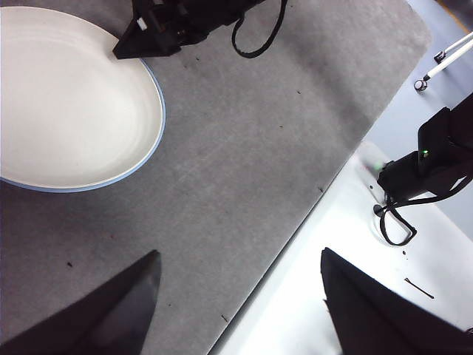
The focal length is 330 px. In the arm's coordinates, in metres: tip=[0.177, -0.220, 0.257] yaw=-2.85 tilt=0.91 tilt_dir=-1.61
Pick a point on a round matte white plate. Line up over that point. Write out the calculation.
Round matte white plate: at (83, 110)
Going straight down, the gripper lands at: (146, 319)
Error right in the image: about -0.092 m
Error up in the image: about 0.190 m
Image right, in the arm's axes = (cos(yaw), sin(yaw)) = (cos(-2.85), sin(-2.85)) = (-0.958, -0.287)
Image up, in the arm's axes = (-sin(yaw), cos(yaw)) = (0.287, -0.958)
Move = error right * image right + error up * image up = -0.092 * (-0.958, -0.287) + 0.190 * (0.287, -0.958) = (0.143, -0.156) m
Target = tip + move = (0.177, -0.220) + (0.143, -0.156) = (0.320, -0.376) m
Distance to move = sqrt(0.143^2 + (-0.156)^2) = 0.212 m
Lined up before the move (within 0.02 m)? 0.212 >= 0.02, so no
